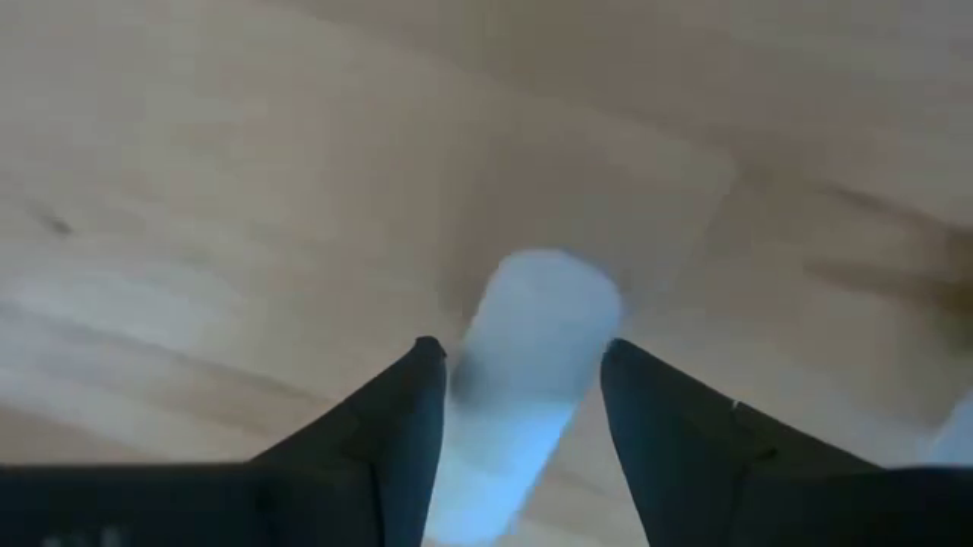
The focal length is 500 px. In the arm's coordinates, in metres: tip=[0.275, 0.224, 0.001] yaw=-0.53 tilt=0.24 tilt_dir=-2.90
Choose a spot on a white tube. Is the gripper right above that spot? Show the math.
White tube: pixel (491, 400)
Where the gripper would land: (533, 356)
Offset right in the image ≈ -0.009 m
Offset up in the image ≈ -0.014 m
Image right, in the arm's axes = (cos(yaw), sin(yaw)) = (cos(-0.53), sin(-0.53)) = (0.863, -0.506)
Image up, in the arm's axes = (-sin(yaw), cos(yaw)) = (0.506, 0.863)
Move = offset right × image right + offset up × image up = -0.009 × (0.863, -0.506) + (-0.014) × (0.506, 0.863) = (-0.015, -0.008) m
New position = tip + move = (0.275, 0.224) + (-0.015, -0.008) = (0.260, 0.216) m
Distance to move = √((-0.015)² + (-0.008)²) = 0.017 m
Lined up (within 0.02 m)? 0.017 < 0.02, so yes
